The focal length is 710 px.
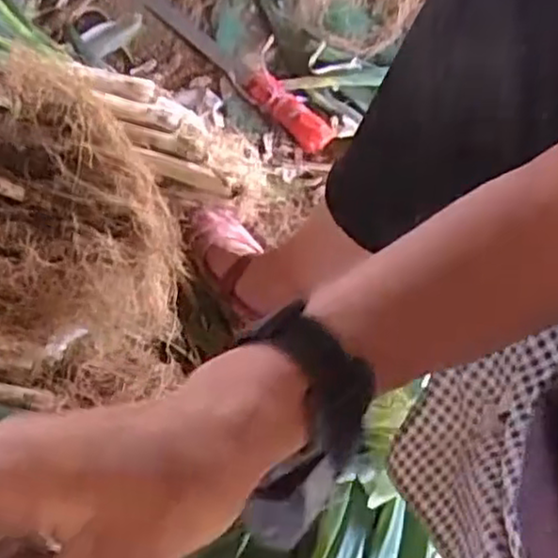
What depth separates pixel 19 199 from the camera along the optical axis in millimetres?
653

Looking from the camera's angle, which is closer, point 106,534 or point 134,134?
point 106,534

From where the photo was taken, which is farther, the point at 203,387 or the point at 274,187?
the point at 274,187

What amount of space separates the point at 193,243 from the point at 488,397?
40.7cm

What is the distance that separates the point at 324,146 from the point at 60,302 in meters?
0.47

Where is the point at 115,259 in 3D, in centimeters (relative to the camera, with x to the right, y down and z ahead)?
(-15.5, -1.9, 65.6)

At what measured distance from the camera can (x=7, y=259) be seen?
618 mm

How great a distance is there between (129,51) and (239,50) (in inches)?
7.64

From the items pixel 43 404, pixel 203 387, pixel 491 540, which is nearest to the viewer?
pixel 203 387

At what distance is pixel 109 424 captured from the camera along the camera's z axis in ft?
0.81

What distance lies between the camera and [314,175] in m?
0.95

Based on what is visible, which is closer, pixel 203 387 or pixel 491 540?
pixel 203 387

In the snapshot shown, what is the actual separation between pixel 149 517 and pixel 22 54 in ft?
2.02

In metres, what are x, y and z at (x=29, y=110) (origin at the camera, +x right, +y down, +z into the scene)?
(-0.235, -0.158, 0.641)

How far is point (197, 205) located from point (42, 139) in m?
0.25

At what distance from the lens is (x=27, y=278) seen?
62.5 cm

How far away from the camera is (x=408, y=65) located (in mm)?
609

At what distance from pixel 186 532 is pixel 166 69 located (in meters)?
0.90

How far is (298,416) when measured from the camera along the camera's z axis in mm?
275

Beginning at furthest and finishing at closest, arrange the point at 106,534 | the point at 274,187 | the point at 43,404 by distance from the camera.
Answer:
the point at 274,187, the point at 43,404, the point at 106,534

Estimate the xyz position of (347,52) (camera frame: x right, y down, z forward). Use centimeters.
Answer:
(9.8, -33.1, 103.0)

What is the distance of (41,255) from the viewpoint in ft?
2.07

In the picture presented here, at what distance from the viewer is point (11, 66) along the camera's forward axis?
2.208 ft
